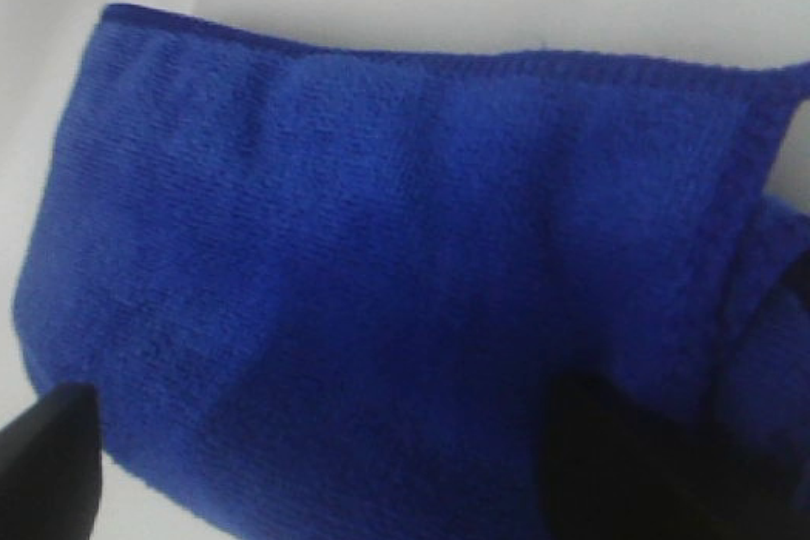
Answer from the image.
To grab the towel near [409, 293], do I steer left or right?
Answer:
right
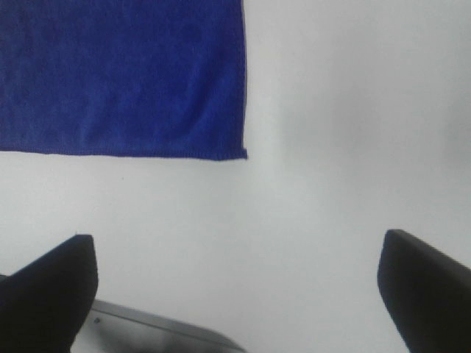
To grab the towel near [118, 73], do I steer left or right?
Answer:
left
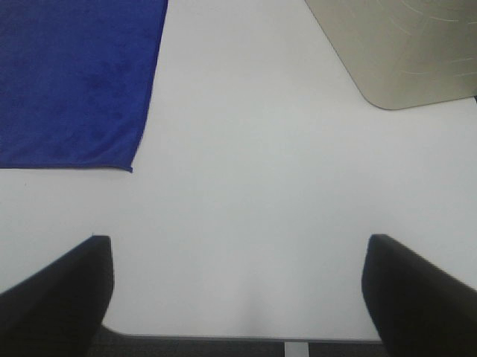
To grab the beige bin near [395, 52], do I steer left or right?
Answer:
right
